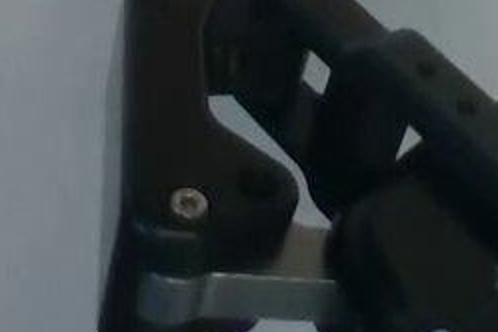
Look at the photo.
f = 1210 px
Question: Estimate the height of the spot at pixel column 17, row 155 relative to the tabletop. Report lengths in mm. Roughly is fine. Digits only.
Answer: 0

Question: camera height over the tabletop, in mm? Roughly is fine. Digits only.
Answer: 338

